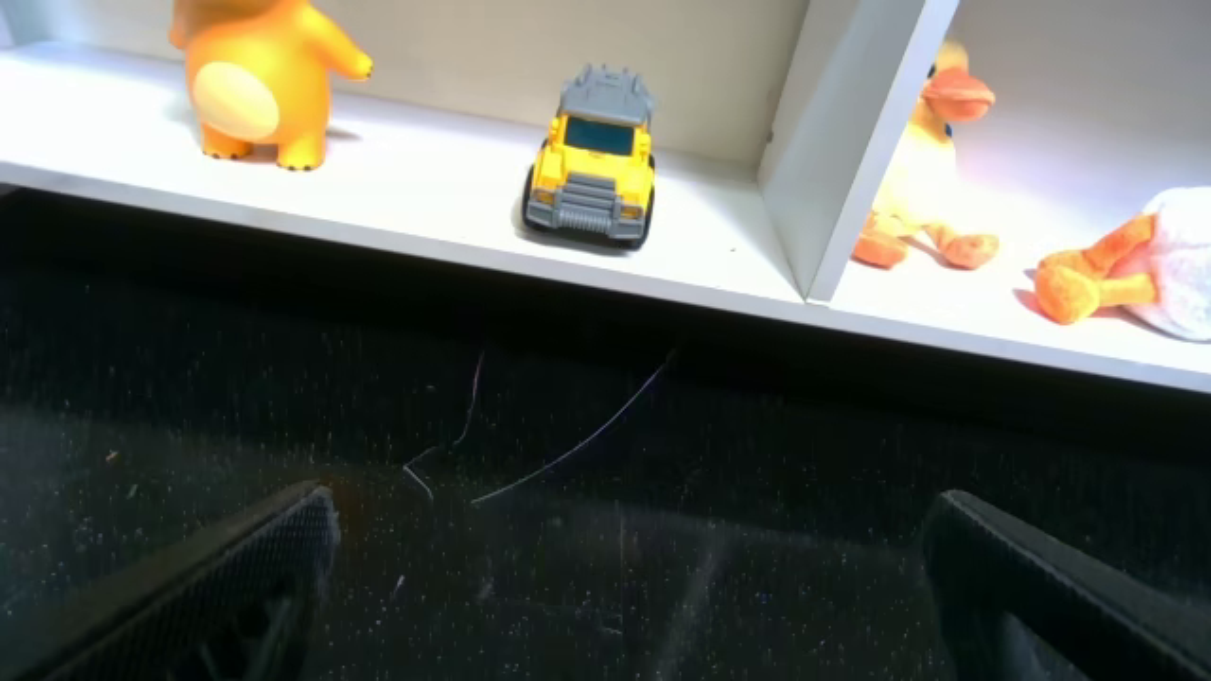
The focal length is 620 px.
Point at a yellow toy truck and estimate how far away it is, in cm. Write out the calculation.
Pixel: (591, 182)
Endpoints: (543, 142), (653, 165)
Apparent size = sqrt((653 - 543)**2 + (165 - 142)**2) = 112 px
Real size ~ 5.3 cm
Depth = focal length * real size / apparent size = 620 * 5.3 / 112 = 29.3 cm
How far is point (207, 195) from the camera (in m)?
0.296
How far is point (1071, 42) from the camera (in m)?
0.345
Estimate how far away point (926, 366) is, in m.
0.448
